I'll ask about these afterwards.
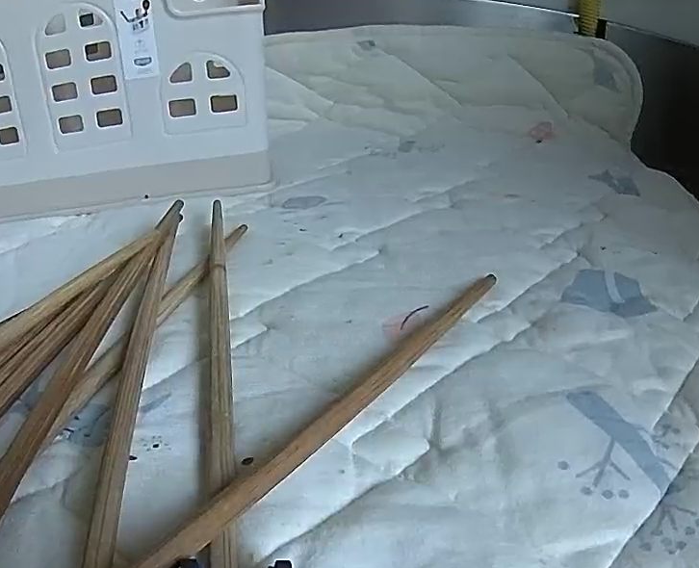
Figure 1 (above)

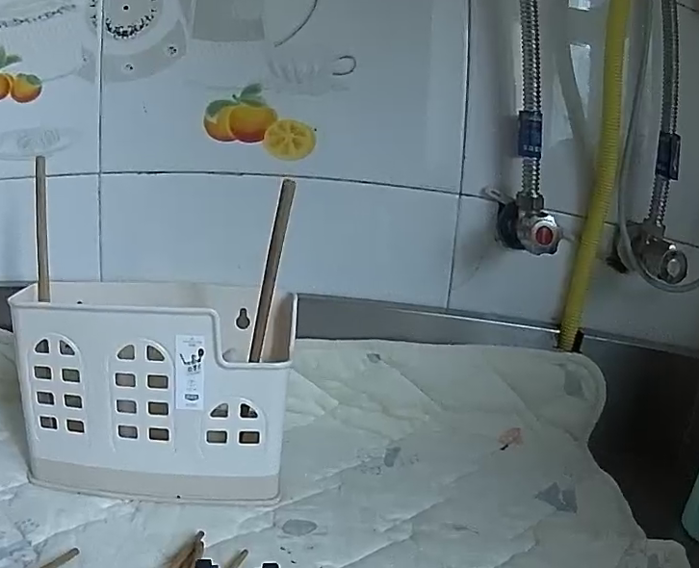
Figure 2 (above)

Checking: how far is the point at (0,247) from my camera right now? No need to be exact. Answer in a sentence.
I'd say 533 millimeters.
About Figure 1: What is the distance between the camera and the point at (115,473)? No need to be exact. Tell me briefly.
136 millimeters or so.
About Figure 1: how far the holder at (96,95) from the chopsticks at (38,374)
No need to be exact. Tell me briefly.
Roughly 177 millimeters.
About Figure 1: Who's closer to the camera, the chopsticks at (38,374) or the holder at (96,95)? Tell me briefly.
Going with the chopsticks.
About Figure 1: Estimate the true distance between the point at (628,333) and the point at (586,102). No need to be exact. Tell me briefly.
Roughly 317 millimeters.
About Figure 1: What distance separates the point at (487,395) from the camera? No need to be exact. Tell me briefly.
Roughly 176 millimeters.
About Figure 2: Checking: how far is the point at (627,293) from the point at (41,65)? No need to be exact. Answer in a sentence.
I get 610 millimeters.
